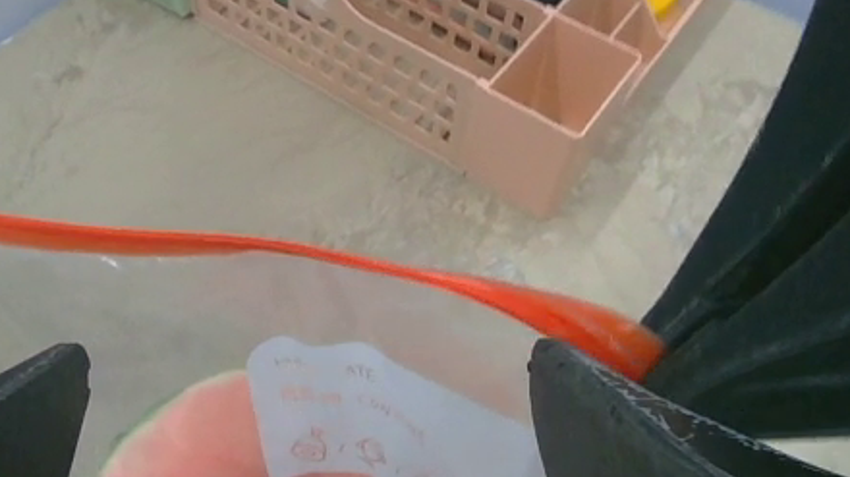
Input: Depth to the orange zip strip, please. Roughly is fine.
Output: The depth of the orange zip strip is 6 inches.
